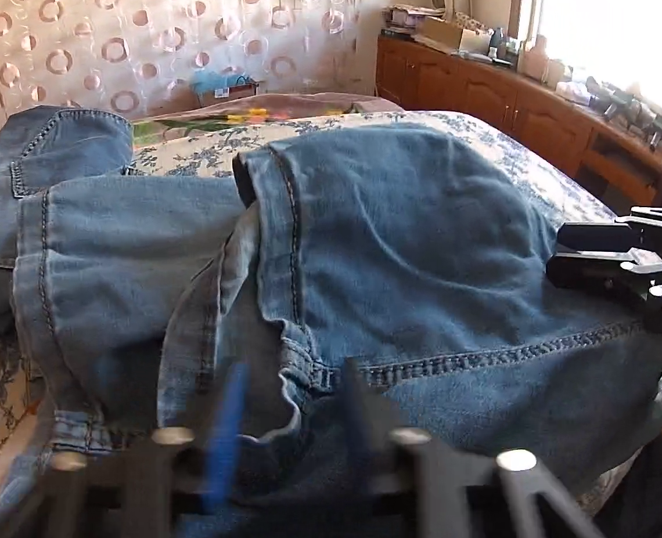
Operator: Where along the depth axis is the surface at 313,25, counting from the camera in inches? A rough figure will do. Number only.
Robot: 68
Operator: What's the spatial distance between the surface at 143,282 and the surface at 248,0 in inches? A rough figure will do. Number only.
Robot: 81
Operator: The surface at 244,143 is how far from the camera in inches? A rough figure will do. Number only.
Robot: 14
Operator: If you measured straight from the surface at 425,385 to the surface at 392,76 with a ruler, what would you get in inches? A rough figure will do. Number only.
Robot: 89
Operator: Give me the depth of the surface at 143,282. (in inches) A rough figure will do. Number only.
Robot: 5
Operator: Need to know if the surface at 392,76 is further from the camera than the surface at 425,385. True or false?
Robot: true
